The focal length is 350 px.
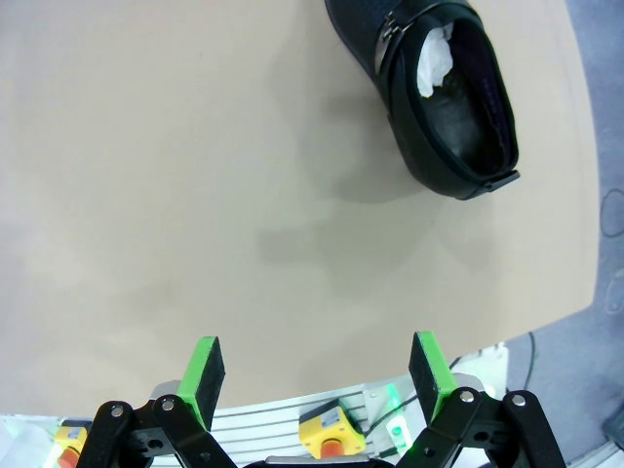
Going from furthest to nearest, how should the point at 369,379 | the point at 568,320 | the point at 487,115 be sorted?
the point at 568,320, the point at 369,379, the point at 487,115

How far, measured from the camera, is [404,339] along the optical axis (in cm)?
32.9

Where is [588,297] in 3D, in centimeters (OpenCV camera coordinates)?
(33.4, 6.9, 33.2)

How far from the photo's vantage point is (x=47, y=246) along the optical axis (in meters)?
0.29

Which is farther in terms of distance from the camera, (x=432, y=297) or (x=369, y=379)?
(x=369, y=379)

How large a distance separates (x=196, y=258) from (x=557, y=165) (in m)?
0.36

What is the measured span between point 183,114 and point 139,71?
0.194 ft

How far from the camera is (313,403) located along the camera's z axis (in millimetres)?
500

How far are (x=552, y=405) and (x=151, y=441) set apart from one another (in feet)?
7.25

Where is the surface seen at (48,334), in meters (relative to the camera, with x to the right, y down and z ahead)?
(-0.301, 0.107, 0.315)

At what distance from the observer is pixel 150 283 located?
11.94 inches

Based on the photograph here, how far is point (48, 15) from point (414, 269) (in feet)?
1.45

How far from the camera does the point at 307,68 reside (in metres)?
0.26

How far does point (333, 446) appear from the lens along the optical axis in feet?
1.46

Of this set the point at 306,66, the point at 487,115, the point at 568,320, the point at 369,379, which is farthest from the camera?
the point at 568,320

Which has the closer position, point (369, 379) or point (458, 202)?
point (458, 202)

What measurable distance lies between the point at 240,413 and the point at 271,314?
288 mm

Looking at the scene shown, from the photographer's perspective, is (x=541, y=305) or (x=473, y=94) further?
(x=541, y=305)

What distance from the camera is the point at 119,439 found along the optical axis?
0.07 meters

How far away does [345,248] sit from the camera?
302 millimetres

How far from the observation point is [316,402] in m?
0.50

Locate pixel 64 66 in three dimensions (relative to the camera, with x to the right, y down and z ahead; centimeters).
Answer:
(-23.2, -16.3, 24.5)

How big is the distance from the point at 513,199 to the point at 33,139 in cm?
46.8
